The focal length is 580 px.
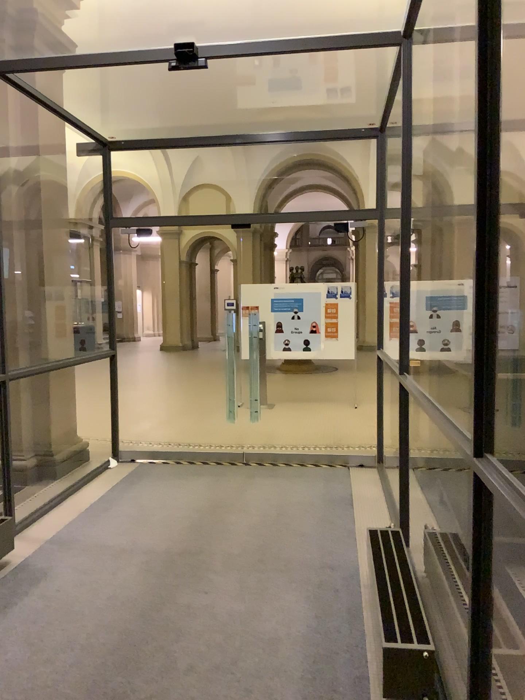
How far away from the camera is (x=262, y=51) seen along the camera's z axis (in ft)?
12.2

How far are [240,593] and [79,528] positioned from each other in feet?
4.95

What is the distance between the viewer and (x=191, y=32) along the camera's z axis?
355cm

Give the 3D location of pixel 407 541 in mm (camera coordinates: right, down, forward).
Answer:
(793, 1081, 3152)

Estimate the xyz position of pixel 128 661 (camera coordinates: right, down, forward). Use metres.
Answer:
(-0.59, 1.43, 2.60)

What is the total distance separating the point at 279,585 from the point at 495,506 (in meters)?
1.86

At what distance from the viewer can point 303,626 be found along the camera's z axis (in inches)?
112

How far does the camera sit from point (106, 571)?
3471 mm

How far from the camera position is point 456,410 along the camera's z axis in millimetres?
2359

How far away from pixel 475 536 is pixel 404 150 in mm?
2540

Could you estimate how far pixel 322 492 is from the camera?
4832 mm

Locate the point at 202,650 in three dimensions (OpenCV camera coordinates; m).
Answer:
(-0.27, 1.42, 2.68)

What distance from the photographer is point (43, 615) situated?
300cm

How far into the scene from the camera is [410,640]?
2303 millimetres

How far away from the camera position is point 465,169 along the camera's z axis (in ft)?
16.4
